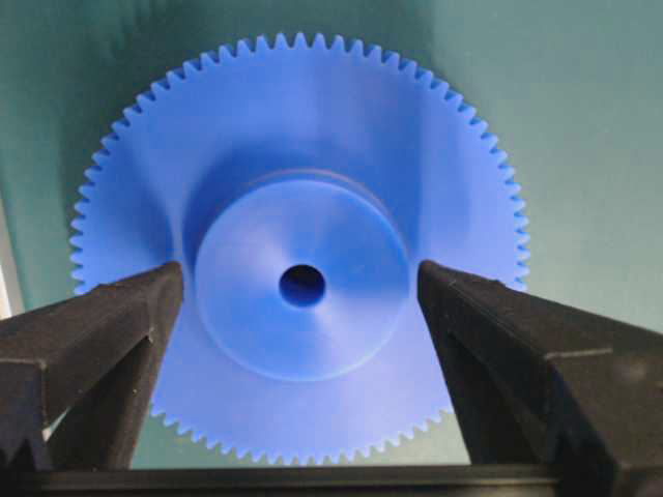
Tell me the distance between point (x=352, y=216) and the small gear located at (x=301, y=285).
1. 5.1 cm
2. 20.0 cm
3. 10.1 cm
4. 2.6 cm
4. 2.6 cm
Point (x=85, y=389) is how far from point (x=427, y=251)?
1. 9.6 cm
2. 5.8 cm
1. 9.6 cm
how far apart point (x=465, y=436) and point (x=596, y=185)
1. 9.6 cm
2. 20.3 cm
1. 9.6 cm
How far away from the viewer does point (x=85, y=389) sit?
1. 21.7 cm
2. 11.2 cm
2. 11.2 cm
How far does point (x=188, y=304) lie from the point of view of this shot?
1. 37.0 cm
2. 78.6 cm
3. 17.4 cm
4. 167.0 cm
3. 17.4 cm
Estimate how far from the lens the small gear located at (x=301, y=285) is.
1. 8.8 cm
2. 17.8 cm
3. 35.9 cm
2. 17.8 cm
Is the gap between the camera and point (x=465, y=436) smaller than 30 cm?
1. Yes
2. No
1. Yes
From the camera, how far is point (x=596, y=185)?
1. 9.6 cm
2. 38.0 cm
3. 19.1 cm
3. 19.1 cm
